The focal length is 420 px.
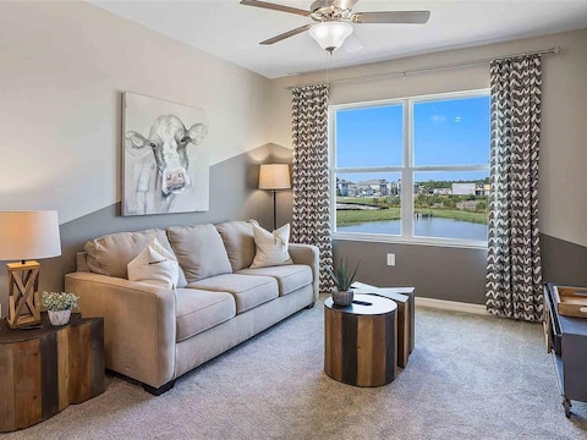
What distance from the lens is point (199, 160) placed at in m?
4.10

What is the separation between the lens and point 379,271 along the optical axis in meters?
4.62

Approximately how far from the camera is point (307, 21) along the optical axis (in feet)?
10.8

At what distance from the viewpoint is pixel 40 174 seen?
2.77 m

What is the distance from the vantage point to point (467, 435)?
6.80 ft

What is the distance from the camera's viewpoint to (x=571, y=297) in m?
2.90

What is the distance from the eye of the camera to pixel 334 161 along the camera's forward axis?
4945 mm

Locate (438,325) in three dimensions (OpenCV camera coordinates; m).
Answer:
(1.28, 0.94, 3.70)

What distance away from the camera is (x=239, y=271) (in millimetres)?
3879

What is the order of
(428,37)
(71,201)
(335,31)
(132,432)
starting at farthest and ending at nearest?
(428,37) > (71,201) > (335,31) > (132,432)

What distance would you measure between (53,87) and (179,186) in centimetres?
133

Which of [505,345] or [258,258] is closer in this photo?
[505,345]

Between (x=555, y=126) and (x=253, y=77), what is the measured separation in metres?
3.15

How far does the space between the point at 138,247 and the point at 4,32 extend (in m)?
1.61

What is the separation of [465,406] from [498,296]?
6.13 ft

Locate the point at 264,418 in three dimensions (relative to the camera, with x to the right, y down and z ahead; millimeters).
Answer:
(-154, 1063, 2219)

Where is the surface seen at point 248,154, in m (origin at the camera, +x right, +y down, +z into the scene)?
(-0.53, -0.77, 4.88)

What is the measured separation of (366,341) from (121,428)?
4.68 feet

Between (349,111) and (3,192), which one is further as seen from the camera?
(349,111)

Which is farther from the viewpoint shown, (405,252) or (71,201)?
(405,252)

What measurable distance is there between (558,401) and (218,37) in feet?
12.2

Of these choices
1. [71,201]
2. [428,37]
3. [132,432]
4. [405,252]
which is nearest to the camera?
[132,432]

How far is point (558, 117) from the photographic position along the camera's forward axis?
372cm
